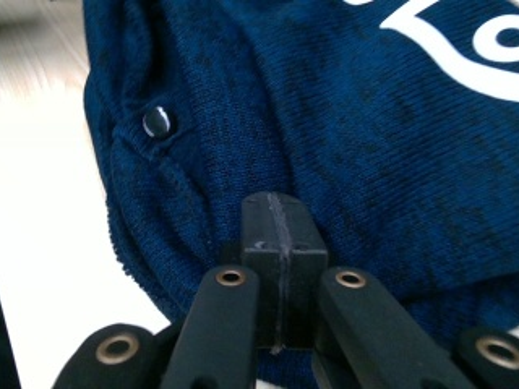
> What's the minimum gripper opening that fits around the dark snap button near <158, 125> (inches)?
0.5 inches.
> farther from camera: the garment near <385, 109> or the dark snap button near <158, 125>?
The dark snap button.
